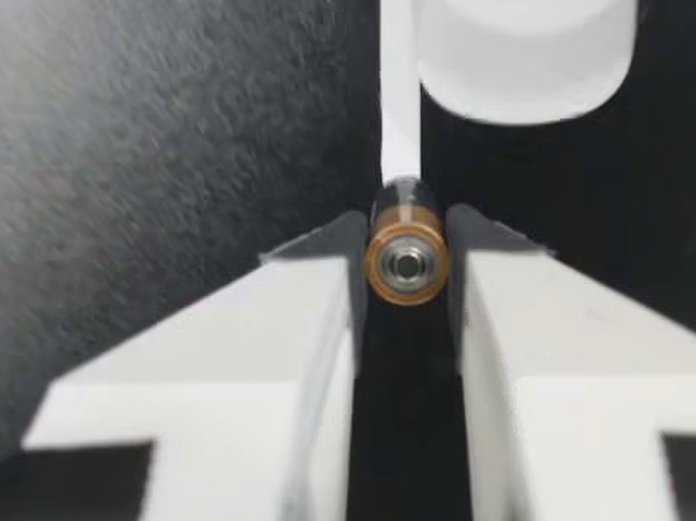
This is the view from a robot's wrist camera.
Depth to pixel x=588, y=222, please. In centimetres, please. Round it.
22 cm
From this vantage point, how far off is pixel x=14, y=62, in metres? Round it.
0.22 m
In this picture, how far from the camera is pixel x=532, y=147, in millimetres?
214 mm
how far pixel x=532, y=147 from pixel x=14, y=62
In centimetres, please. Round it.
12 cm
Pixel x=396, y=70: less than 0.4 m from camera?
yep
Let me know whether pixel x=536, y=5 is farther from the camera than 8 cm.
yep
